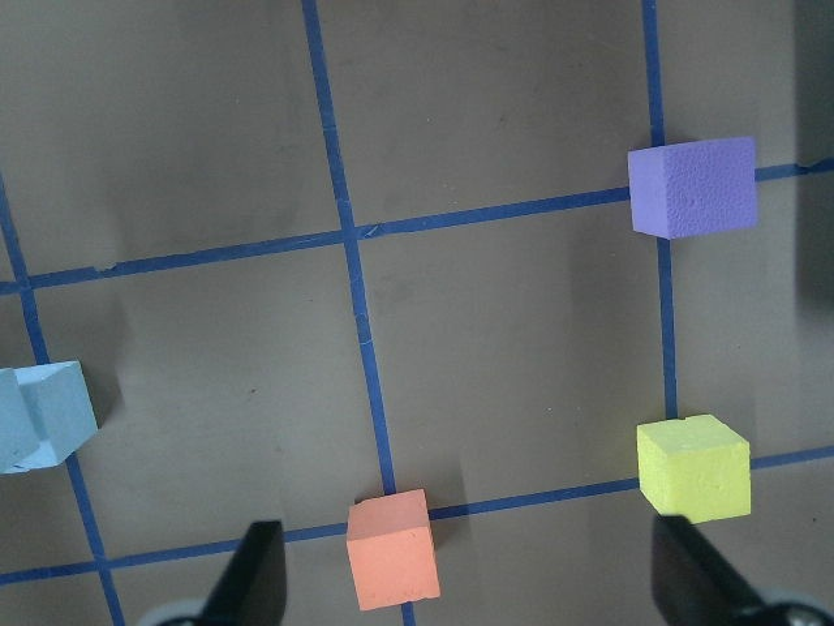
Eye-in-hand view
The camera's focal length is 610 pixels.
**Suppose the picture is drawn on a screen starting at its bottom row. Which shows up first, the purple cube at (693, 188) or the yellow cube at (693, 459)?
a. the yellow cube
b. the purple cube**
a.

**In the camera image, which way should you move to go from the yellow cube at (693, 459) toward the orange cube at (388, 531), left or right?
a. left
b. right**
a.

**Which one, the orange cube at (388, 531) or the purple cube at (693, 188), is not the rightmost of the two?
a. the purple cube
b. the orange cube**
b.

